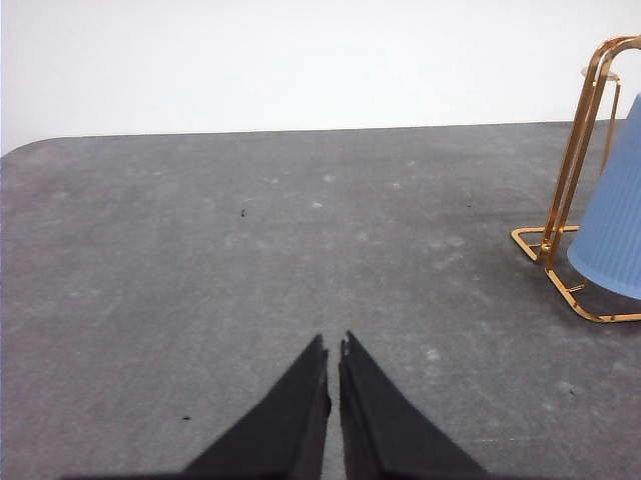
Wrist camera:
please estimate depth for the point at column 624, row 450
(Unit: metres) About 0.231 metres.
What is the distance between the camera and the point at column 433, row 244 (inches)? About 16.1 inches.
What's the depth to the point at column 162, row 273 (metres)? About 0.374 metres.
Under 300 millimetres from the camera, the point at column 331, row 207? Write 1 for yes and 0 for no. 0
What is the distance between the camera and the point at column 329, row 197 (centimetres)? About 49.8 centimetres.
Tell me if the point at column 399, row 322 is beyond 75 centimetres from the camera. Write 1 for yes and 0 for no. 0
